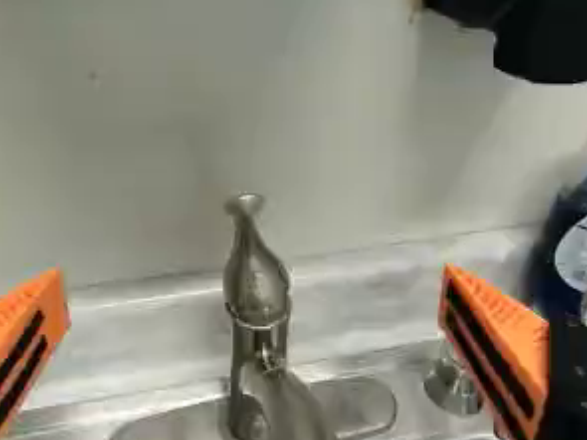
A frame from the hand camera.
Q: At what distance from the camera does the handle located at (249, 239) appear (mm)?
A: approx. 318 mm
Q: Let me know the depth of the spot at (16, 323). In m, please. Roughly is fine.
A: approx. 0.14 m
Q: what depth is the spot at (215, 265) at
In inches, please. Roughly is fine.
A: approx. 18 in
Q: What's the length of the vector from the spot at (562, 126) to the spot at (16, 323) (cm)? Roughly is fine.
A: approx. 50 cm
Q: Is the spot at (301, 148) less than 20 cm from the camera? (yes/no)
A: no
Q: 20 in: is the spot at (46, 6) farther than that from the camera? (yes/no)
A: no
